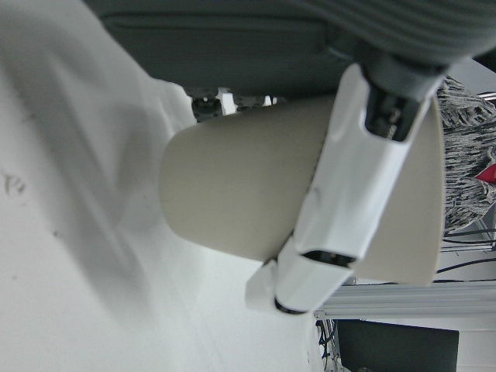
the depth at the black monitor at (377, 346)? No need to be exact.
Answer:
Looks like 42 inches.
